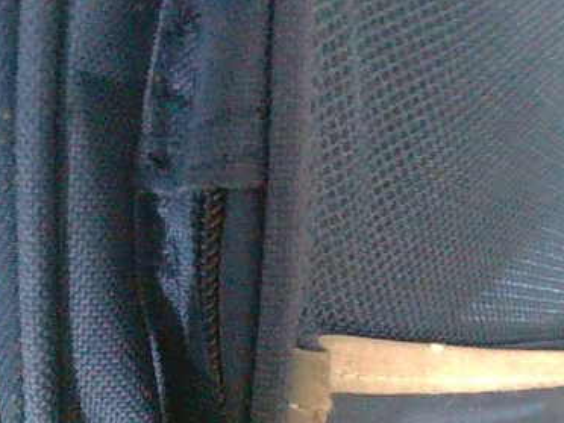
Estimate, in the real 3D scene, the distance from pixel x=360, y=297 to the fabric ridge seen at x=273, y=269. Report lengths in inches.
approx. 1.0 inches

Range to the fabric ridge seen at x=273, y=269 (inches)?
approx. 2.7 inches

Who's farther from the camera here, pixel x=299, y=108 or pixel x=18, y=358?
pixel x=18, y=358

Does pixel x=223, y=267 appear closer to the camera than pixel x=482, y=78 in this picture? (Y/N)
Y

I want to know how far pixel x=360, y=297 is from the camera. Report lengths in inches.
approx. 3.6 inches

